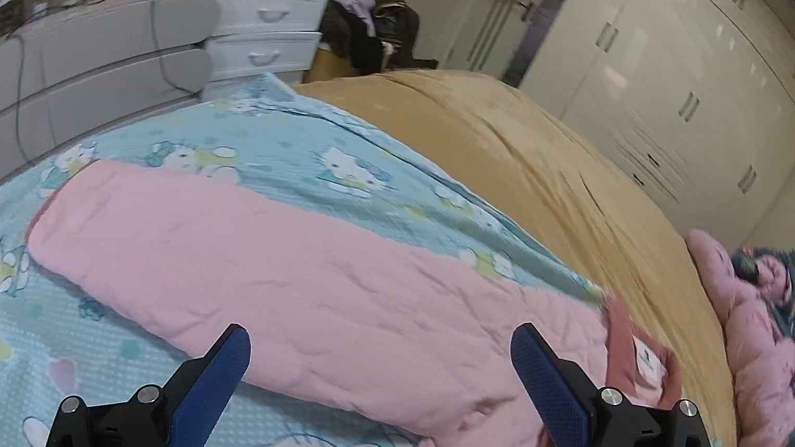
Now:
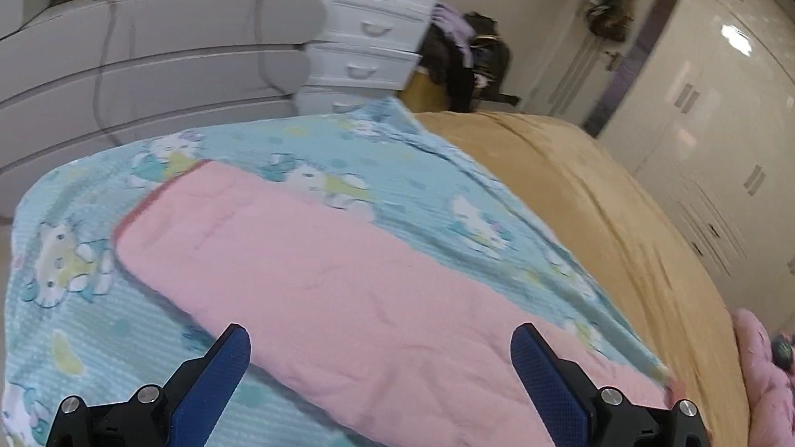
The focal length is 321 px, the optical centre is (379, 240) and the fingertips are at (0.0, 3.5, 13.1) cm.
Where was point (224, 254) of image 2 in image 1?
[102, 231]
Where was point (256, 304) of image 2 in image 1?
[125, 266]
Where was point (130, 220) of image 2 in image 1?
[35, 221]
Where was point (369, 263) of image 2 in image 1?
[220, 216]
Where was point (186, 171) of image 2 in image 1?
[77, 172]
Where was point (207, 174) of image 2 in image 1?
[94, 171]
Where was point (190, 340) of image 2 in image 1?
[84, 310]
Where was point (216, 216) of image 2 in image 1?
[97, 202]
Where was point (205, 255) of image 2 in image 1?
[88, 235]
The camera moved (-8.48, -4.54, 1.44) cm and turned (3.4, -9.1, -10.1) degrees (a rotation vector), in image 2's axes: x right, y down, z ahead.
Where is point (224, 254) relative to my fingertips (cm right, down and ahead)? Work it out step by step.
In image 1: (102, 231)
Lens distortion: too large to triangulate
Estimated depth ≈ 22.5 cm
Right of the camera ≈ -11.9 cm
Down from the camera ≈ 1.1 cm
From the fingertips = (right, down, depth) − fingertips = (-11.9, 1.1, 22.5) − (0.0, 3.5, 13.1) = (-11.9, -2.4, 9.4) cm
Would closing now pinch that exact spot? no
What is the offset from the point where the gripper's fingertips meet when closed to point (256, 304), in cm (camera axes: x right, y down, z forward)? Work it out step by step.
In image 1: (125, 266)
Lens distortion: too large to triangulate
Estimated depth ≈ 21.0 cm
Right of the camera ≈ -8.6 cm
Down from the camera ≈ 4.5 cm
From the fingertips = (right, down, depth) − fingertips = (-8.6, 4.5, 21.0) − (0.0, 3.5, 13.1) = (-8.6, 1.0, 7.9) cm
Would closing now pinch that exact spot? no
